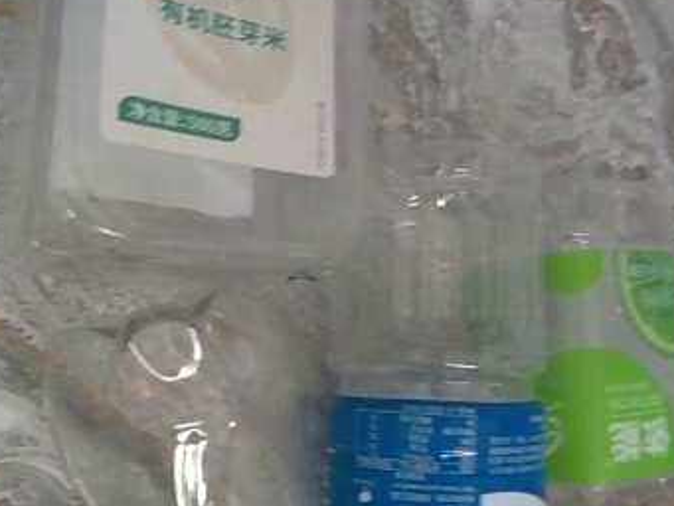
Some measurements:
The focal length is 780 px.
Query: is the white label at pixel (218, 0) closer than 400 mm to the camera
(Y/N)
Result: Y
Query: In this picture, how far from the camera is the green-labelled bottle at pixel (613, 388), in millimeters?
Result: ~236 mm
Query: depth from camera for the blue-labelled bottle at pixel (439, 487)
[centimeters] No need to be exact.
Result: ~20 cm
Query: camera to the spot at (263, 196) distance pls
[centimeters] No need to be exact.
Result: ~19 cm
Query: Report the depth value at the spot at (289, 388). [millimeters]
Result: ~243 mm
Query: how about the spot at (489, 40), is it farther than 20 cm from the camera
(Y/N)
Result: Y
